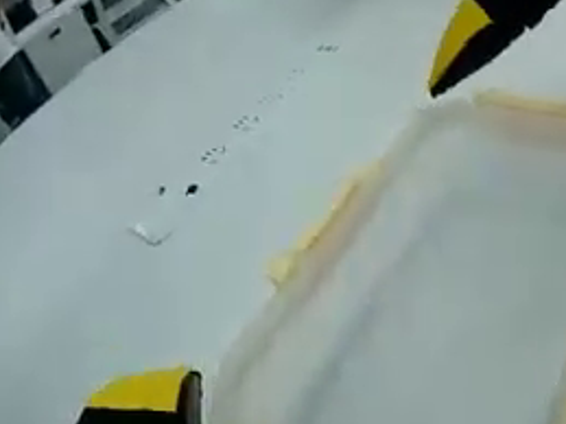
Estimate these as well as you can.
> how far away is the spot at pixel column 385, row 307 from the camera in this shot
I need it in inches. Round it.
Approximately 9 inches
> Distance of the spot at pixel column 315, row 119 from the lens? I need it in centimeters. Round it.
Approximately 37 centimeters
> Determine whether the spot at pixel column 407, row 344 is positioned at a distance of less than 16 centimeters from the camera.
Nope
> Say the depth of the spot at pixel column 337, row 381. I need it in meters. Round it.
Approximately 0.21 meters
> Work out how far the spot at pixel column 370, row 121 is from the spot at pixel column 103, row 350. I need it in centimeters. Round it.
Approximately 25 centimeters
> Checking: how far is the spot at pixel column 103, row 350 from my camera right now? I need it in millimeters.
Approximately 287 millimeters
